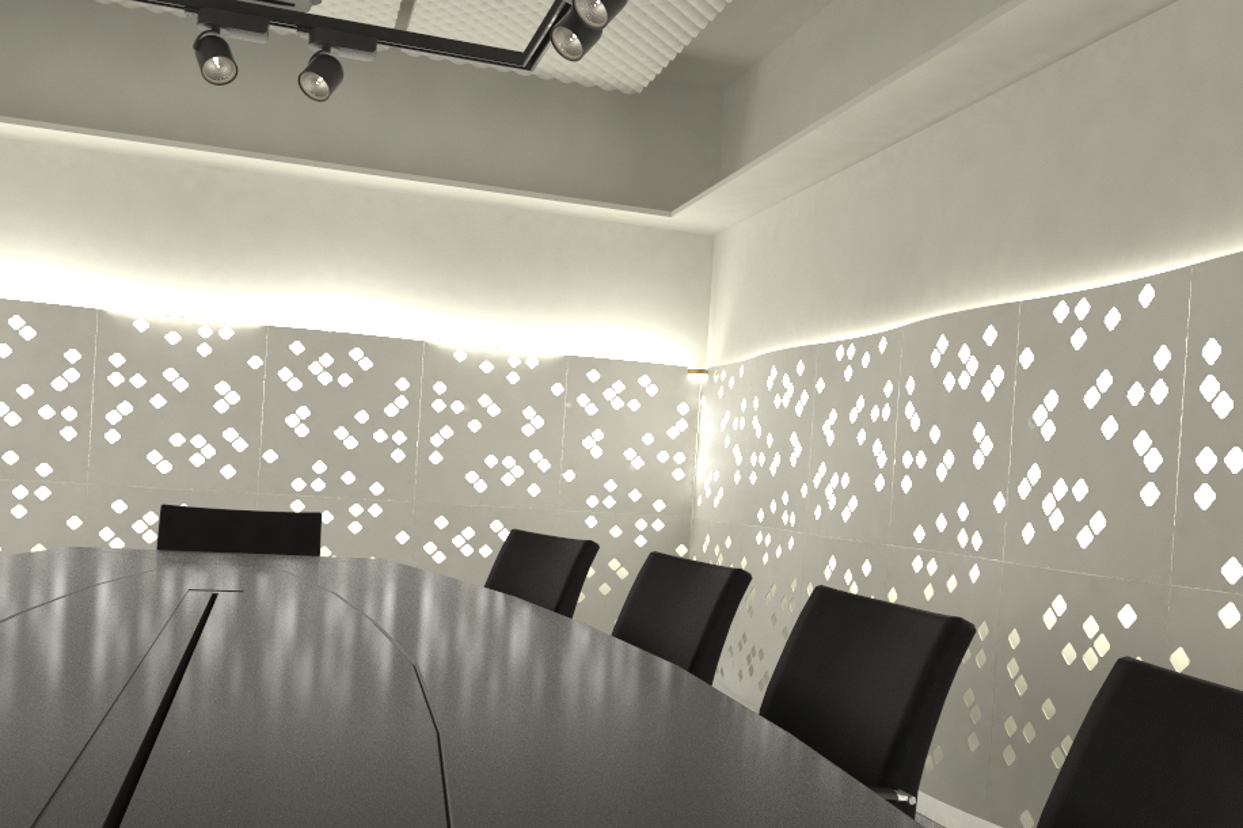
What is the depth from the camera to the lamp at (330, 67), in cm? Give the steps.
Edge pixels: (309, 45), (377, 45)
Real size across the line of sight ≈ 18.5 cm
Size in pixels = 377 - 309 = 68 px
Focal length ≈ 1200 px
Depth = focal length * real size / size in pixels = 1200 * 18.5 / 68 = 326.5 cm
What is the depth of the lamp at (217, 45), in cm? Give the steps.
Edge pixels: (220, 8), (220, 85)
Real size across the line of sight ≈ 20.4 cm
Size in pixels = 85 - 8 = 77 px
Depth = focal length * real size / size in pixels = 1200 * 20.4 / 77 = 317.9 cm
